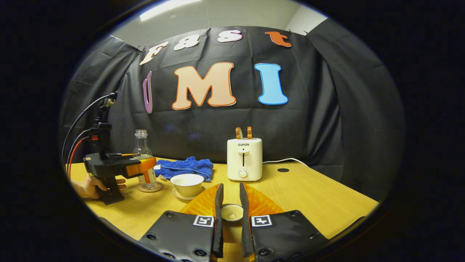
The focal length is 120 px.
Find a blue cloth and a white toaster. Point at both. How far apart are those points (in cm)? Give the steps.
Blue cloth: at (191, 166), depth ≈ 40.8 cm
White toaster: at (244, 159), depth ≈ 38.1 cm
Offset in the image plane ≈ 20.4 cm
Depth offset = 40.8 - 38.1 = 2.7 cm
Distance = √(offset in the image plane² + depth offset²) = √(20.4² + 2.7²) = 20.6 cm
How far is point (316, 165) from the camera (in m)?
0.556
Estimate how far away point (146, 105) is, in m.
0.635
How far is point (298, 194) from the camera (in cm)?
24.8
